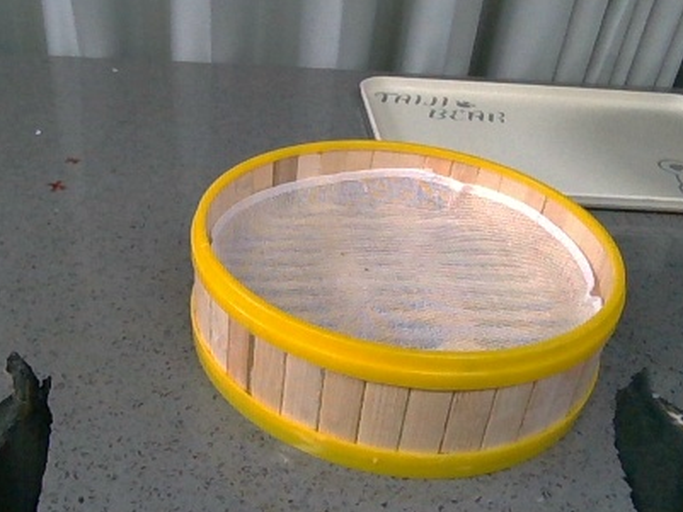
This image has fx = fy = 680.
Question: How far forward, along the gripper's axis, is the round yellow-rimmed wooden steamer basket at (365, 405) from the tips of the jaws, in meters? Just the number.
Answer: 0.14

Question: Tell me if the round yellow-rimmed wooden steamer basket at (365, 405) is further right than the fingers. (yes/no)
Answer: yes

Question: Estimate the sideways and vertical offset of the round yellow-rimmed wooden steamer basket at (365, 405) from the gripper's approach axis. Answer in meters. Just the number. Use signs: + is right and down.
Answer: [0.03, 0.12]

